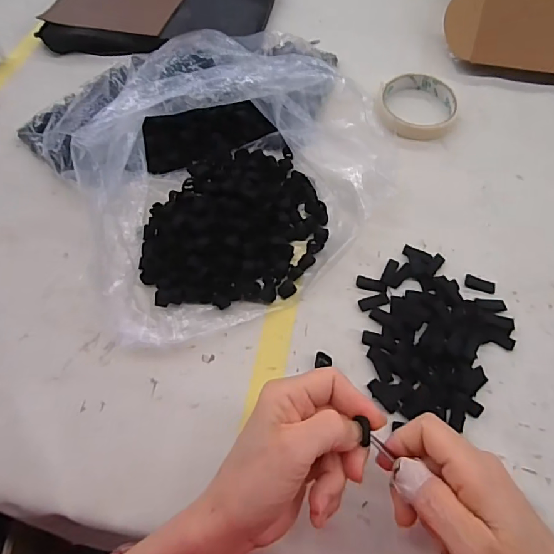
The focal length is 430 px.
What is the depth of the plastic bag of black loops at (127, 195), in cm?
35.3
